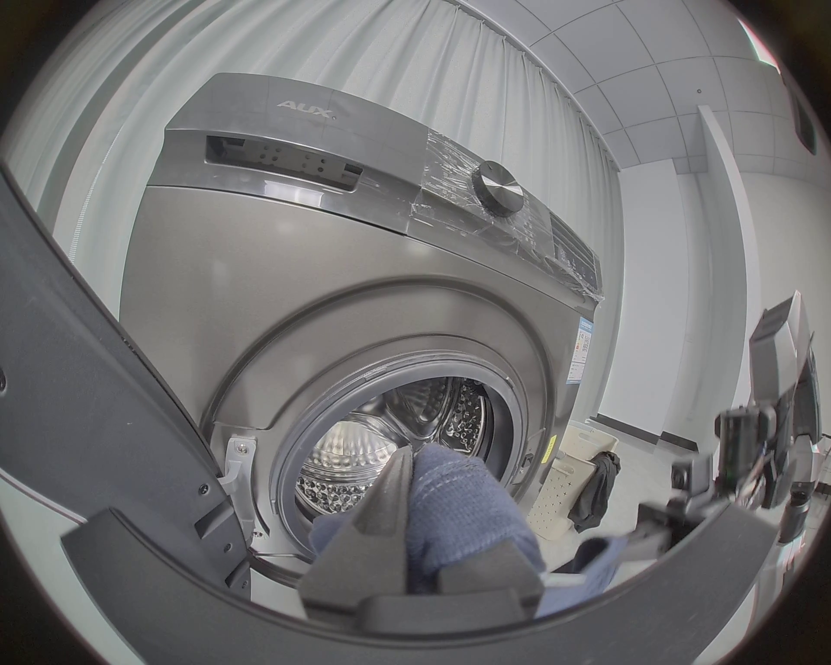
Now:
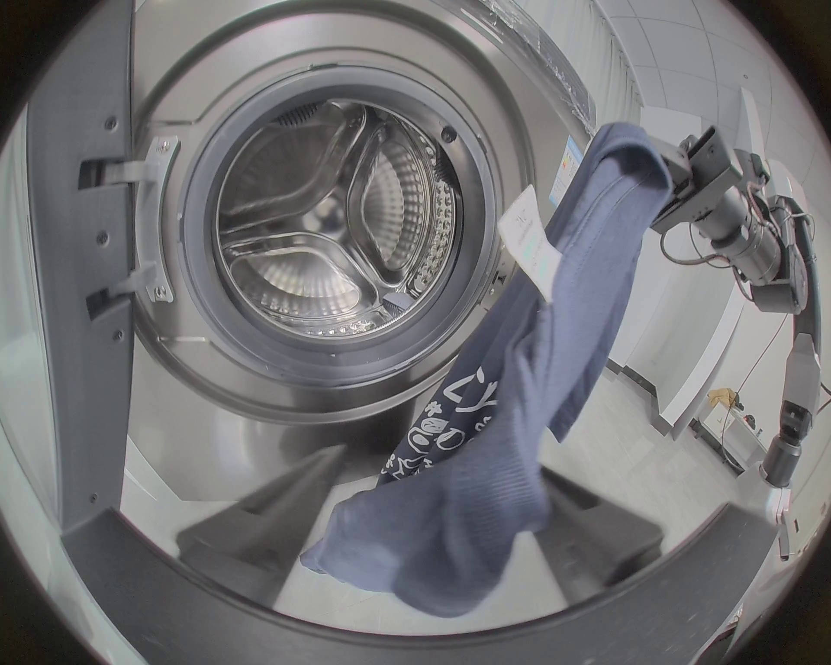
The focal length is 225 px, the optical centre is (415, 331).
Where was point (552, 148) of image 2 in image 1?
[567, 342]
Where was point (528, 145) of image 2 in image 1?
[546, 356]
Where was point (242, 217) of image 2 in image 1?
hidden
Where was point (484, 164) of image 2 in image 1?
[511, 397]
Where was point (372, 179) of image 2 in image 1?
hidden
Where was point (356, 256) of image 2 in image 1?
[391, 420]
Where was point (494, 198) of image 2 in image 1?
[519, 416]
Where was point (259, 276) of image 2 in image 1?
hidden
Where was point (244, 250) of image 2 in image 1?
hidden
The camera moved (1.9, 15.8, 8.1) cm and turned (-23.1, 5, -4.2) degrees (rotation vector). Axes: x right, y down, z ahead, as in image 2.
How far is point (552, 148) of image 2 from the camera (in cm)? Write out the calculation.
Same point in image 1: (567, 342)
Lens distortion: too large to triangulate
Depth ~ 22.0 cm
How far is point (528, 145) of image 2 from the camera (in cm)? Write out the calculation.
Same point in image 1: (546, 356)
Lens distortion: too large to triangulate
Depth ~ 20.6 cm
